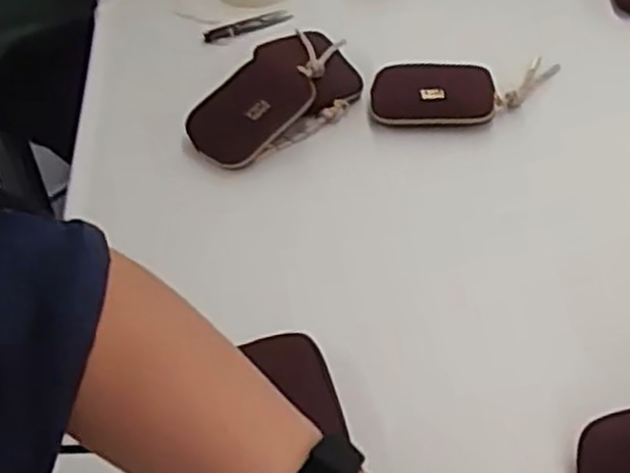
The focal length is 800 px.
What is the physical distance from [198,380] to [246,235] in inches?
14.42

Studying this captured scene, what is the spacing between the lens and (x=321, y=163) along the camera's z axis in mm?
749

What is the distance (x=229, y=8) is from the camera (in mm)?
931

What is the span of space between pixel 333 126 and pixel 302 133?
0.033 m

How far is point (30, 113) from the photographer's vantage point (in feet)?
4.140

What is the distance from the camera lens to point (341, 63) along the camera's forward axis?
803 mm

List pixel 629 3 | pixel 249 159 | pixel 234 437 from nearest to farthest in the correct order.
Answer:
pixel 234 437 → pixel 249 159 → pixel 629 3

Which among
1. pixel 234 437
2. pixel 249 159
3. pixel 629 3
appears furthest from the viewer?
pixel 629 3

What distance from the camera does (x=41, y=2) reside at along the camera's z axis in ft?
3.724

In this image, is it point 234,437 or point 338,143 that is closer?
point 234,437

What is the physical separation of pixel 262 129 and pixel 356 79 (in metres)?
0.132

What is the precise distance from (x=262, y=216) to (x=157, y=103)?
0.157 metres

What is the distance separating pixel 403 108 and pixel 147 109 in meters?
0.246

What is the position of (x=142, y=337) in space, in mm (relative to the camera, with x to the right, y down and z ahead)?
(-75, 44, 355)

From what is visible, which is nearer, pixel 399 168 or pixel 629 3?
pixel 399 168

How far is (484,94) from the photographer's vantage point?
2.430 ft

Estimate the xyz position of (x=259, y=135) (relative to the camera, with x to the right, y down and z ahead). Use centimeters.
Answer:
(-4.9, -9.1, 71.9)

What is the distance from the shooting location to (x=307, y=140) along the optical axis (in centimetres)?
75.8

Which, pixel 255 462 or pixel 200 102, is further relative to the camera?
pixel 200 102

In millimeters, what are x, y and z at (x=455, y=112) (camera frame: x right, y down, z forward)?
(132, -116, 738)

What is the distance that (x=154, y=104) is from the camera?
773mm

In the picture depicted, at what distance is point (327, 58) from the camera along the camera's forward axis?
2.611 ft
